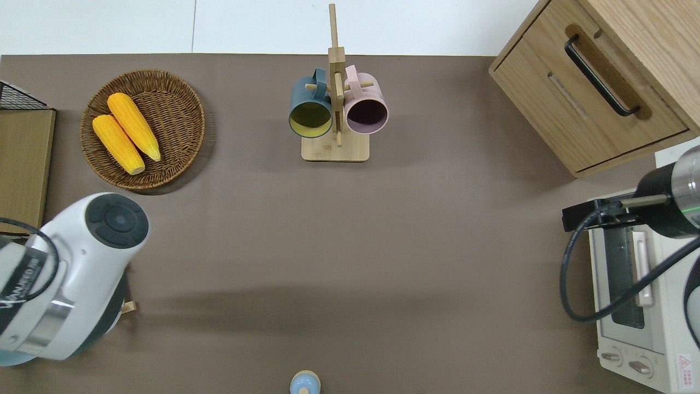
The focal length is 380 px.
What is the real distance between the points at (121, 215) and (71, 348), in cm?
14.3
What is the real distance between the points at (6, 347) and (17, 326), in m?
0.03
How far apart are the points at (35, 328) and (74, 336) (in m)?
0.03
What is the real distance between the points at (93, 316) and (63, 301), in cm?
3.3
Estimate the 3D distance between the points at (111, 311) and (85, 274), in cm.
5.6
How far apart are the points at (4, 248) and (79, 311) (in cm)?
9.0
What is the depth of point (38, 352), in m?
0.38
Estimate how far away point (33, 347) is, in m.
0.37
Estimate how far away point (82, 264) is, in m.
0.39
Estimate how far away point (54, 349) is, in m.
0.38
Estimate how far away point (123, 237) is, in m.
0.41
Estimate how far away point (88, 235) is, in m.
0.39
